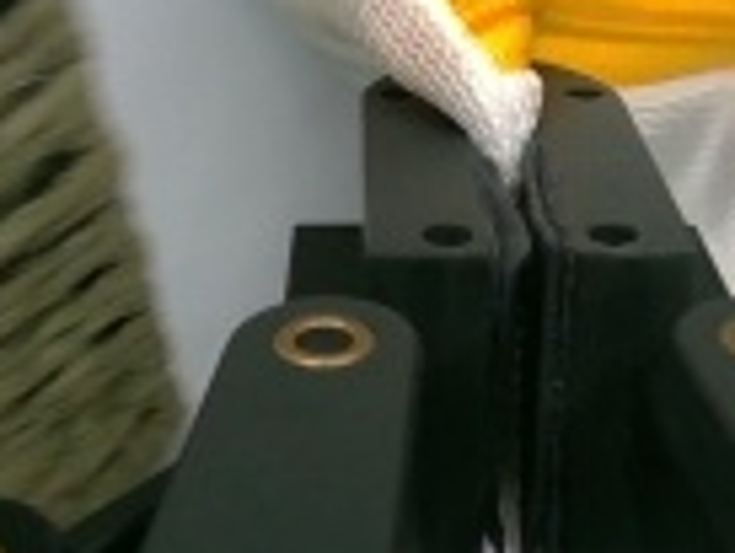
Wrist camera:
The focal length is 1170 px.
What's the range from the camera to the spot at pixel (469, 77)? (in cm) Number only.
9.8
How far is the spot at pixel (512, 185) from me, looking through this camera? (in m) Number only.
0.095
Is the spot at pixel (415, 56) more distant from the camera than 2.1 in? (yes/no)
Yes.
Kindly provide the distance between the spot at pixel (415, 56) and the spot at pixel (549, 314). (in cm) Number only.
2.9
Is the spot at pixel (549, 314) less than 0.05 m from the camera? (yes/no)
No.
